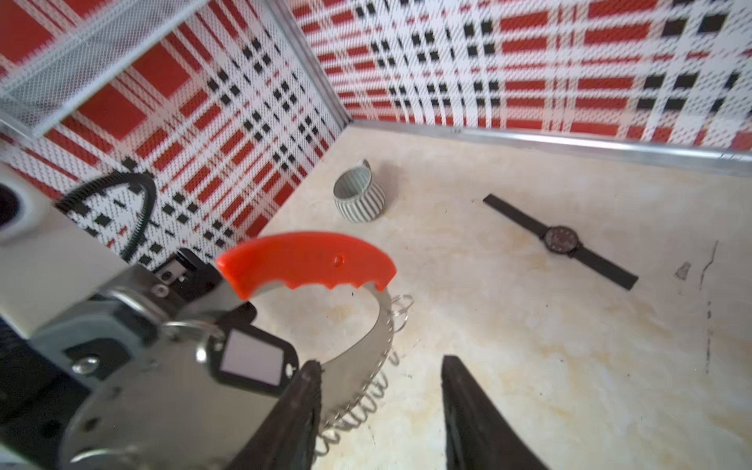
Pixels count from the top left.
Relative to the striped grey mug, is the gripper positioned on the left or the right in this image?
Right.
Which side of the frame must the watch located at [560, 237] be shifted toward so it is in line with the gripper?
Left.
